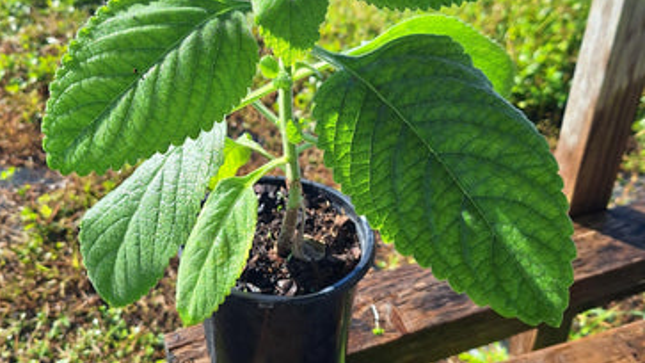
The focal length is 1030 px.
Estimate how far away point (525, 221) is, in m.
0.56
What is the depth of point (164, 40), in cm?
58.1
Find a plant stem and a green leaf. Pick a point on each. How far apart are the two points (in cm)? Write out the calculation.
Plant stem: at (292, 168), depth ≈ 69.0 cm
Green leaf: at (450, 175), depth ≈ 56.7 cm
Offset in the image plane ≈ 8.5 cm
Depth offset = 69.0 - 56.7 = 12.3 cm
Straight-line distance = √(offset in the image plane² + depth offset²) = √(8.5² + 12.3²) = 15.0 cm
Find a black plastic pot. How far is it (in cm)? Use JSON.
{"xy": [285, 347], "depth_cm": 70.0}
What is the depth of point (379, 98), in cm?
58.9
